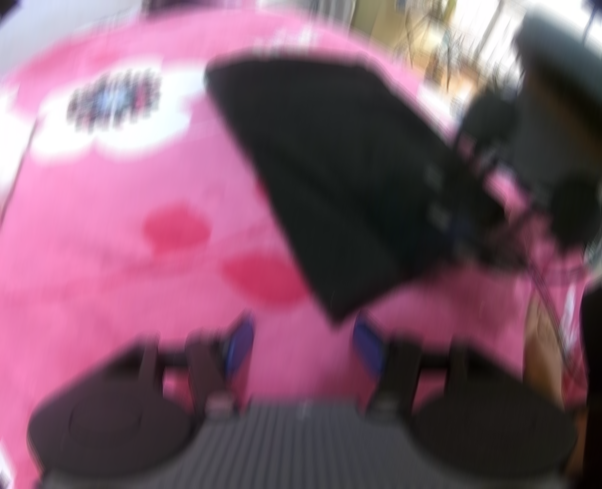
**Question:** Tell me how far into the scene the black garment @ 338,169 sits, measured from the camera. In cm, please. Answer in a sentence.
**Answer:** The depth is 21.5 centimetres.

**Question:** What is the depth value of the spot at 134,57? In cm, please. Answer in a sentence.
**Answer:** Its depth is about 29.4 centimetres.

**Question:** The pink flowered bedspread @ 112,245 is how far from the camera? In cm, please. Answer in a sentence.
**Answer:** The depth is 16.2 centimetres.

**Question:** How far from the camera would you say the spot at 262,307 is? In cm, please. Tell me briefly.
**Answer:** About 16.5 centimetres.

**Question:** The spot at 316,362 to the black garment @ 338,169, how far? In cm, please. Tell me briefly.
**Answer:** approx 14.6 centimetres

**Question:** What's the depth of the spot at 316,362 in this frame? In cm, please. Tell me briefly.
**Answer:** Maybe 15.5 centimetres.

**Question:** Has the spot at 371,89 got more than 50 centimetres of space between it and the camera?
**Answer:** Nope

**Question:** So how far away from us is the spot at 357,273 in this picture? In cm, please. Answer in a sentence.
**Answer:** It's 18.0 centimetres away.

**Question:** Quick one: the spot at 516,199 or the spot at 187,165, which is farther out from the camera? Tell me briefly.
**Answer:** The spot at 516,199, I'd say.

